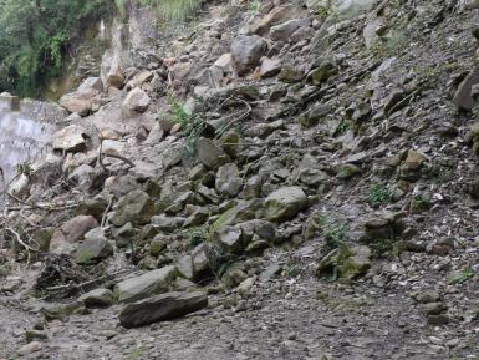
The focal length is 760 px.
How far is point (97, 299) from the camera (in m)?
6.363
